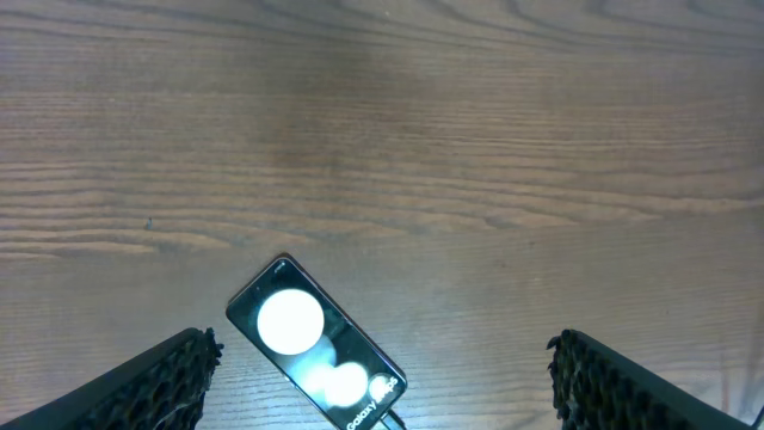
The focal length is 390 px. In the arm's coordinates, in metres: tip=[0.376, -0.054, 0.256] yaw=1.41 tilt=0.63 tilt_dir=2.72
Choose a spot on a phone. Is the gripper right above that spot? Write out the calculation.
Phone: pixel (282, 311)
Spot straight below the gripper: (329, 296)
Error right in the picture ≈ -0.040 m
Error up in the picture ≈ -0.012 m
Picture right, in the arm's axes = (cos(yaw), sin(yaw)) = (cos(1.41), sin(1.41)) = (0.160, 0.987)
Picture up, in the arm's axes = (-sin(yaw), cos(yaw)) = (-0.987, 0.160)
Move = error right · picture right + error up · picture up = -0.040 · (0.160, 0.987) + (-0.012) · (-0.987, 0.160) = (0.005, -0.041) m
New position = tip + move = (0.376, -0.054) + (0.005, -0.041) = (0.381, -0.095) m
Length of the move = √(0.005² + (-0.041)²) = 0.041 m
Lined up (within 0.02 m)? 0.041 ≥ 0.02, so no
